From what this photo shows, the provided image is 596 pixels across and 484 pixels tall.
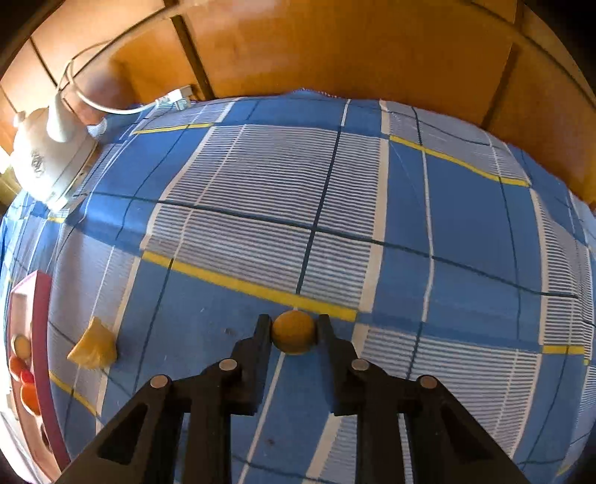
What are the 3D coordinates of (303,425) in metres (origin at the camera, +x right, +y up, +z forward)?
(0.006, -0.094, 0.106)

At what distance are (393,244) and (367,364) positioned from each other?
85mm

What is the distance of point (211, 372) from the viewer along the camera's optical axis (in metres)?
0.07

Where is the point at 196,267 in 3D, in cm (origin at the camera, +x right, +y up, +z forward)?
(-6.6, -0.5, 14.8)

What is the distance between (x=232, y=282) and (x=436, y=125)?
0.25 m

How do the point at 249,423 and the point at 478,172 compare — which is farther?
the point at 478,172

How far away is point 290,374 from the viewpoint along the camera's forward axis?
0.12m

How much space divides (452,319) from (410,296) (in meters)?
0.04

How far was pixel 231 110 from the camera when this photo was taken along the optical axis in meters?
0.21

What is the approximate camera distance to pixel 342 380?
73 mm

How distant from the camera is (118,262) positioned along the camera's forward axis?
157 millimetres

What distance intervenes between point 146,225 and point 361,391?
19.3cm

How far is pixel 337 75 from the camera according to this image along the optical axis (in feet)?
0.65

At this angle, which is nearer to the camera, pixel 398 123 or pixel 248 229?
pixel 248 229

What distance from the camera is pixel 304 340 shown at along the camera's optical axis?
4.36 inches

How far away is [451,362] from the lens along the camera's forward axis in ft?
0.35

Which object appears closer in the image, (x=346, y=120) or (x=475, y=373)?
(x=475, y=373)

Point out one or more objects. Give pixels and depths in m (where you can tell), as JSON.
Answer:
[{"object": "small round yellow fruit", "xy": [292, 330], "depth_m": 0.111}, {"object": "wedge", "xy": [93, 350]}]
